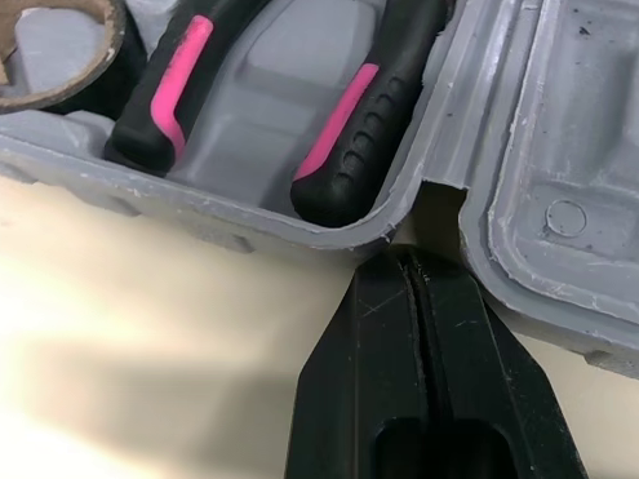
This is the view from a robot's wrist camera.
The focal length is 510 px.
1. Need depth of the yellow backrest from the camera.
not in the image
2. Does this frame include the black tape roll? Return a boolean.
true
